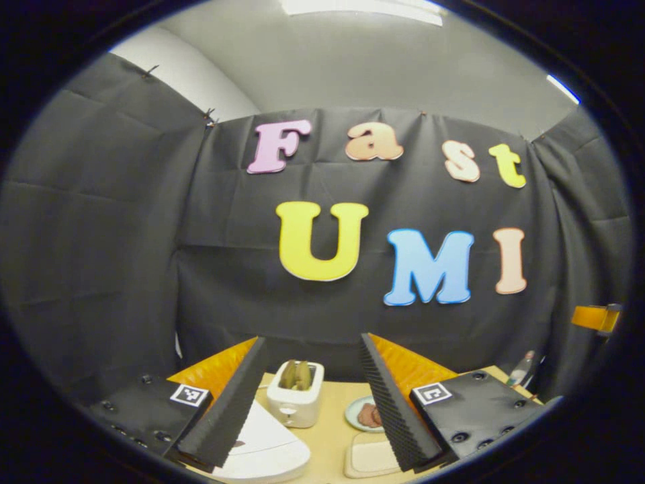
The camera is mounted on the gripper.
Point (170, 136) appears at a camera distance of 76cm.
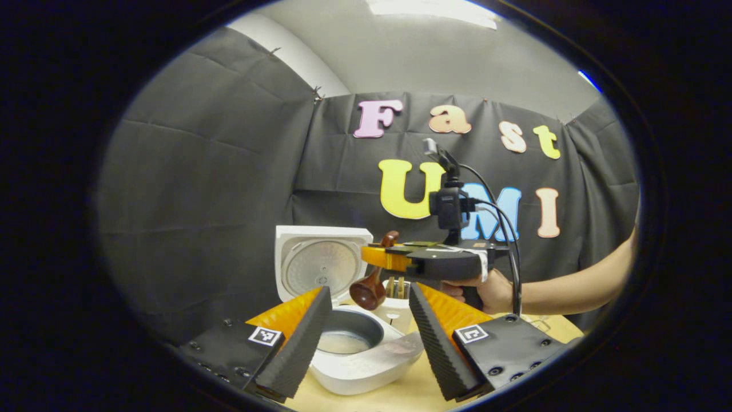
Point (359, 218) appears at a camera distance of 98cm.
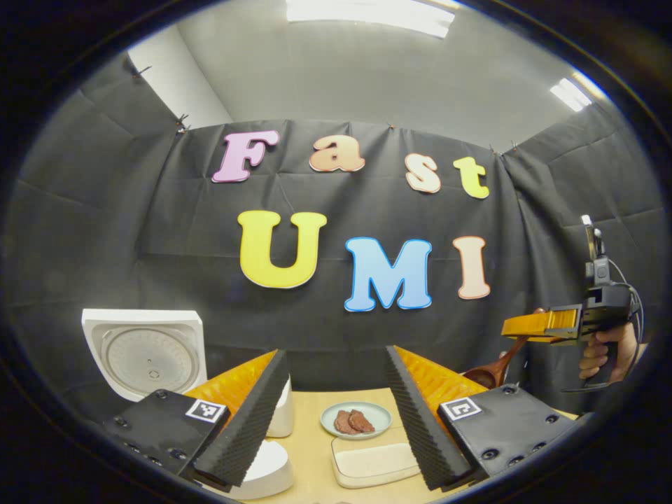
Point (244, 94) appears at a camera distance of 178cm.
